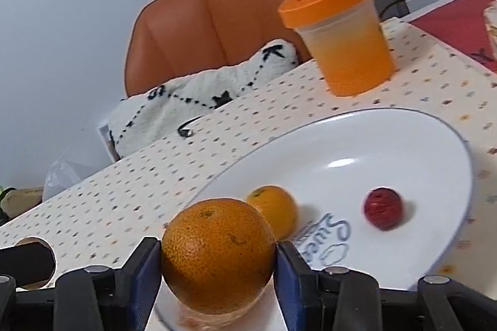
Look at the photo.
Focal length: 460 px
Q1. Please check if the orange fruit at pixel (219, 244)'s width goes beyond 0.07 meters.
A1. no

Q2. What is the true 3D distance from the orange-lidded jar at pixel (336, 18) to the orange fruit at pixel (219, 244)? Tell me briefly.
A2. 0.341 meters

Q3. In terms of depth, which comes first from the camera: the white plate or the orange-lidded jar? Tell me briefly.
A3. Closer: the white plate

